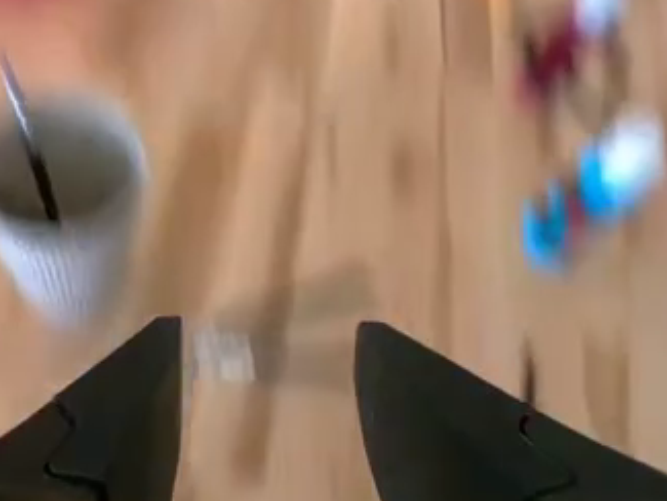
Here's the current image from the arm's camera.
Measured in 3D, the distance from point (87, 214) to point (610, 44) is 0.472 meters.
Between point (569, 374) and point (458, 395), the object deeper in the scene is point (569, 374).
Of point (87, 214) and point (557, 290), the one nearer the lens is point (87, 214).
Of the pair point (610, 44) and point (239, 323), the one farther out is point (610, 44).
